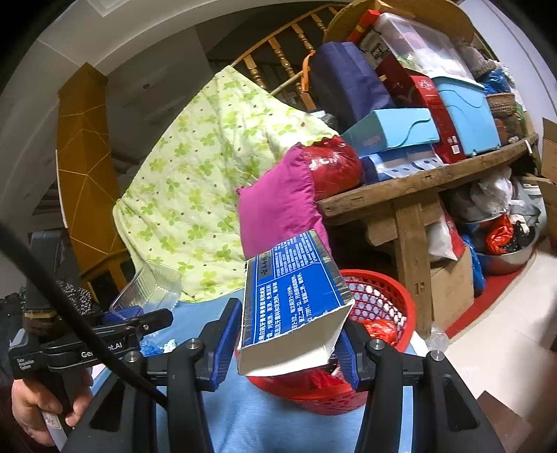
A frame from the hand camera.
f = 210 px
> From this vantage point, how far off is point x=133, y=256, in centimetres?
Approximately 117 cm.
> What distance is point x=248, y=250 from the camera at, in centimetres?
About 58 cm from the camera.
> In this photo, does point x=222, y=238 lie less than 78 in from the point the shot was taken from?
Yes.
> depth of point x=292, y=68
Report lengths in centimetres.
Maybe 120 cm.
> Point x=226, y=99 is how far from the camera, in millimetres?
That's 1027 mm.
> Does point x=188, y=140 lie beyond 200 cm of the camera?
No.
